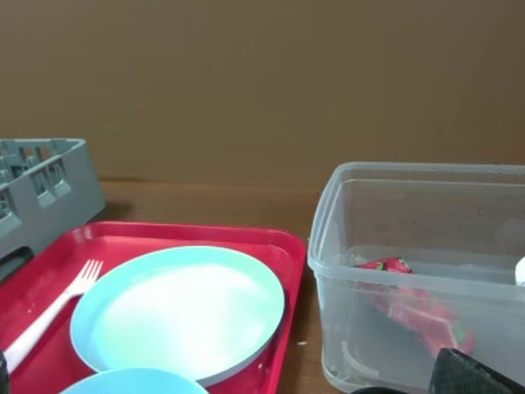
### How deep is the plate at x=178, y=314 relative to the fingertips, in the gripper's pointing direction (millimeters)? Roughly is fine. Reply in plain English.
The forward distance from the fingertips along the approach axis to the plate at x=178, y=314 is 249 mm.

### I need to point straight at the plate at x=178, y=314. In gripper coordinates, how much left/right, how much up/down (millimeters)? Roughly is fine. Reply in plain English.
Aligning the claw with the plate at x=178, y=314 in gripper coordinates takes 38 mm left and 182 mm down.

